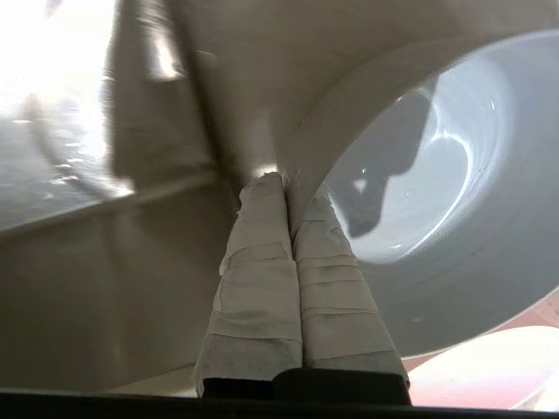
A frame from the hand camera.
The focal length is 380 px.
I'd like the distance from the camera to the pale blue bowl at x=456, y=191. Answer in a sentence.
The picture puts the pale blue bowl at x=456, y=191 at a depth of 188 mm.
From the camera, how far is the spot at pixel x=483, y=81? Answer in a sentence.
From the viewpoint of this photo, the spot at pixel x=483, y=81 is 153 mm away.
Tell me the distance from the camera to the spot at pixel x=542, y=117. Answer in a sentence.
The camera sees the spot at pixel x=542, y=117 at a depth of 156 mm.
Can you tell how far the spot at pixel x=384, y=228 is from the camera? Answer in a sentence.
Relative to the camera, the spot at pixel x=384, y=228 sits at a depth of 191 mm.
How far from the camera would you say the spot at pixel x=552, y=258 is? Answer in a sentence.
As far as I can tell, the spot at pixel x=552, y=258 is 170 mm from the camera.
